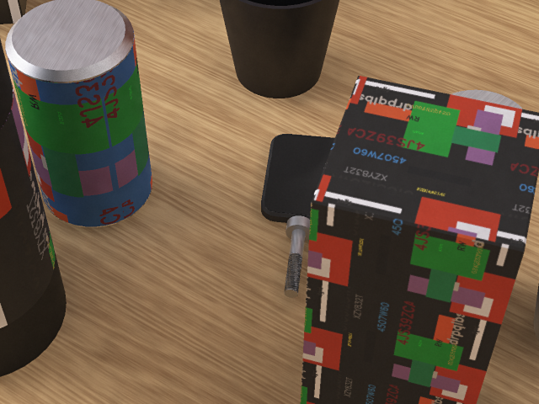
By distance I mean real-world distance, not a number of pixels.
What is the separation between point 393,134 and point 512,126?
0.145 ft

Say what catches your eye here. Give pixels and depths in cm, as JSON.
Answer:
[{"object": "can", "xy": [82, 109], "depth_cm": 51.4}]

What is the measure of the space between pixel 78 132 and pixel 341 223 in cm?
22.0

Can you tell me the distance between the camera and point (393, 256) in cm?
35.4

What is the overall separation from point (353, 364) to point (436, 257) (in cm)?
8.4

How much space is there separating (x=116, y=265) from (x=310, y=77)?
18.4cm

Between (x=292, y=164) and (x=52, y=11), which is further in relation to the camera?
(x=292, y=164)

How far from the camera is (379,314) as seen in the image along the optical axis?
1.252ft

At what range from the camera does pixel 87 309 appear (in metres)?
0.551

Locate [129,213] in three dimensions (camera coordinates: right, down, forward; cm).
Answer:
(-8.2, 0.7, 58.7)

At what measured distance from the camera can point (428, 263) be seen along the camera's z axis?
35.1 centimetres

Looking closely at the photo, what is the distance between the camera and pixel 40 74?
49.9cm

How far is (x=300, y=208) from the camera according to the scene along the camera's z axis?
0.589 metres

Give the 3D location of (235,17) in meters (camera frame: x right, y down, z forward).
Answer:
(-0.021, -0.113, 0.612)

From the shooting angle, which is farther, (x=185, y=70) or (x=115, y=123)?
(x=185, y=70)

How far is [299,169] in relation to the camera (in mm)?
609

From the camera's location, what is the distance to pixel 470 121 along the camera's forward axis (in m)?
0.371

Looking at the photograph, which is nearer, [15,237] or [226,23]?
[15,237]
